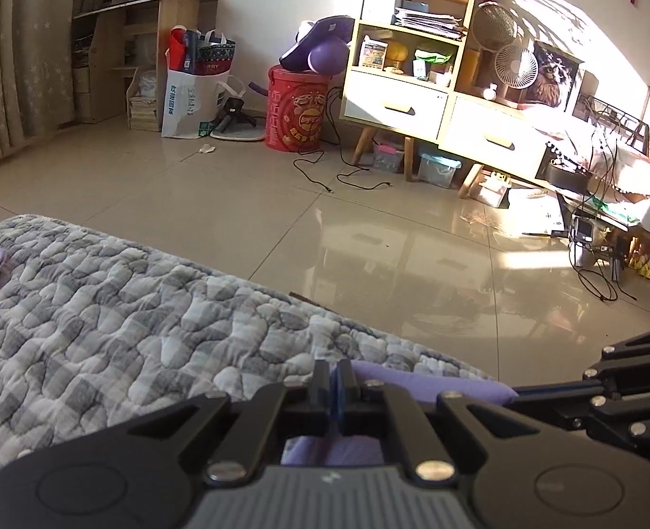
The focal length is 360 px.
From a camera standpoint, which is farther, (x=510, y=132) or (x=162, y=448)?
(x=510, y=132)

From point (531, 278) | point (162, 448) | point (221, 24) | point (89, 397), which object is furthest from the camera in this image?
point (221, 24)

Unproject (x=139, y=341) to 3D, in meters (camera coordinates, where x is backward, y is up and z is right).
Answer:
(-0.160, -0.038, -0.094)

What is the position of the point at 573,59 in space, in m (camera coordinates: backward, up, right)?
(-1.052, 0.893, 1.047)

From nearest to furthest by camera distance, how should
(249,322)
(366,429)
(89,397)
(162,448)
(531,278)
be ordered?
1. (162,448)
2. (366,429)
3. (89,397)
4. (249,322)
5. (531,278)

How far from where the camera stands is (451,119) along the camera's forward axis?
1.191 metres

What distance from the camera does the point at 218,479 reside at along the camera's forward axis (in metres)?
0.053

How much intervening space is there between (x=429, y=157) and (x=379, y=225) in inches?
18.31

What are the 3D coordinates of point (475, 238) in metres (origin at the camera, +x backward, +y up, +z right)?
(-1.155, 0.096, 0.519)

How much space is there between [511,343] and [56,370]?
2.903 feet

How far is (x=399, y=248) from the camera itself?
1015mm

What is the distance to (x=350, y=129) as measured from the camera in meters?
1.451

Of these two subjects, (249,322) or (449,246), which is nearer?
(249,322)

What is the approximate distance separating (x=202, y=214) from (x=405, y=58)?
0.929 meters

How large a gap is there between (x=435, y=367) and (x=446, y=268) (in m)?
0.846

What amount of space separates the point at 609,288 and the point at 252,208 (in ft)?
4.431

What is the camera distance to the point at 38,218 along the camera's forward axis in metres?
0.243

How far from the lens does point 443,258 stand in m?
1.015

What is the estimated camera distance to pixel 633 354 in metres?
0.129

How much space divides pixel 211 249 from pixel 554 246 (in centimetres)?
126.6

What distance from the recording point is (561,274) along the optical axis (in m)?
1.075

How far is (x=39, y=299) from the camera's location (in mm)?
166

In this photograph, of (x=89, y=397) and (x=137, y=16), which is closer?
(x=89, y=397)
